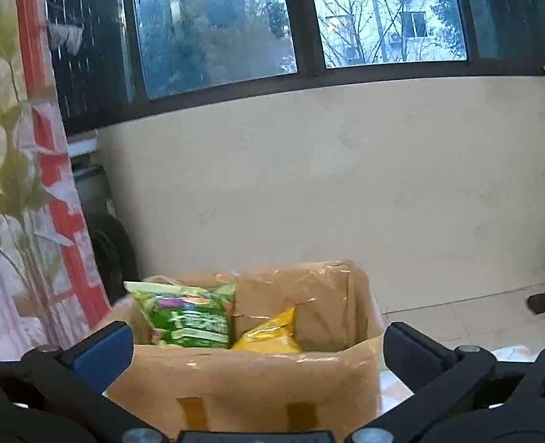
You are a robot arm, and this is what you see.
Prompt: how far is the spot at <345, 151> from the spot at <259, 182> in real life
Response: About 1.2 feet.

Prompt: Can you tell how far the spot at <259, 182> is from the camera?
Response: About 5.0 feet.

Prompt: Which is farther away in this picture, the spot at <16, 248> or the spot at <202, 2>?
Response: The spot at <202, 2>.

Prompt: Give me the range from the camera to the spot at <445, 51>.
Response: About 4.8 feet.

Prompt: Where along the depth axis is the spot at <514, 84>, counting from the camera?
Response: About 4.4 feet.

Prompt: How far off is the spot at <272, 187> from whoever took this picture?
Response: About 5.0 feet.

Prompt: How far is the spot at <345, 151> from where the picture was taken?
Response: About 4.9 feet.

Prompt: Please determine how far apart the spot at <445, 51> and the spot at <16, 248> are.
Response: About 5.6 feet.

